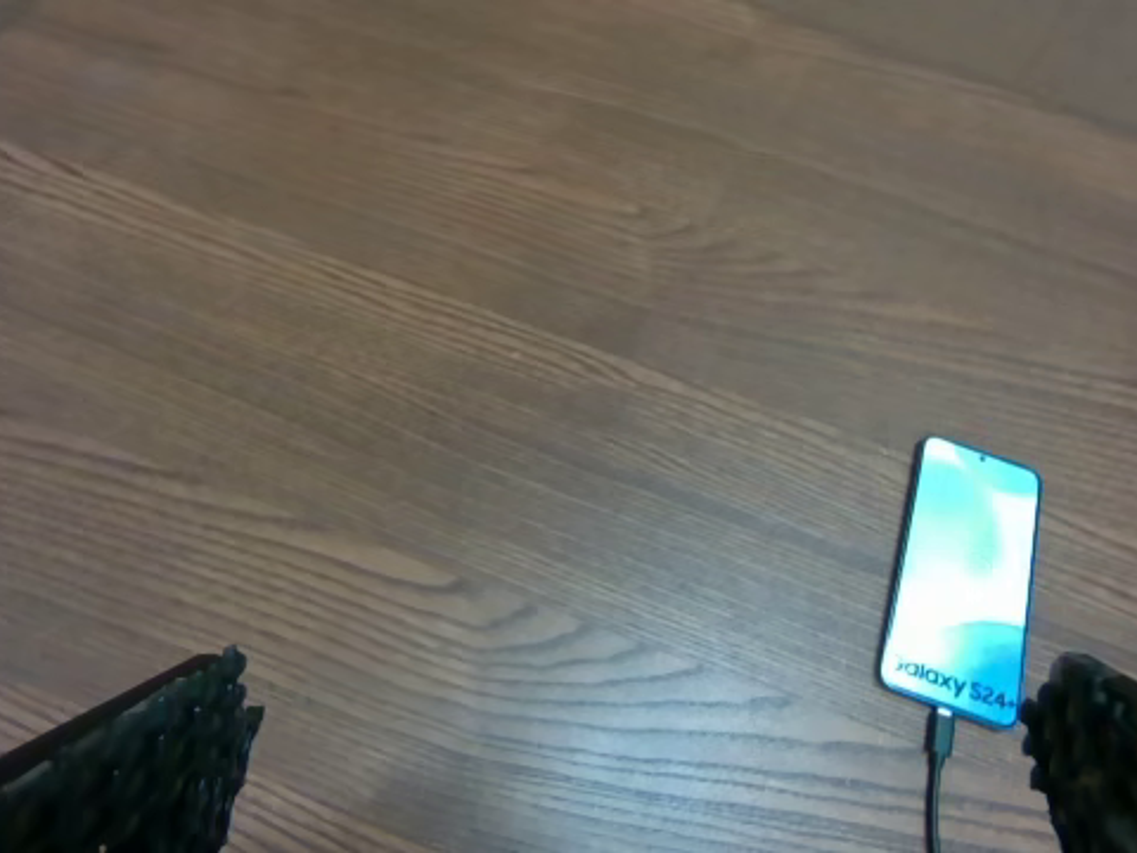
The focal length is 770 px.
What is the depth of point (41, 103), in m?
0.519
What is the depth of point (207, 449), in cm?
42.3
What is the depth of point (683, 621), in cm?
41.0
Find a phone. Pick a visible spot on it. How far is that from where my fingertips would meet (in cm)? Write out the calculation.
Where the fingertips would meet: at (608, 700), depth ≈ 9.5 cm
Phone: at (958, 624), depth ≈ 42.2 cm
Ahead = object depth - fingertip depth = 42.2 - 9.5 = 32.7 cm
Right of the fingertips ≈ 18.9 cm
Down from the fingertips ≈ 7.4 cm
Total distance = √(ahead² + right² + down²) = √(32.7² + 18.9² + 7.4²) = 38.5 cm
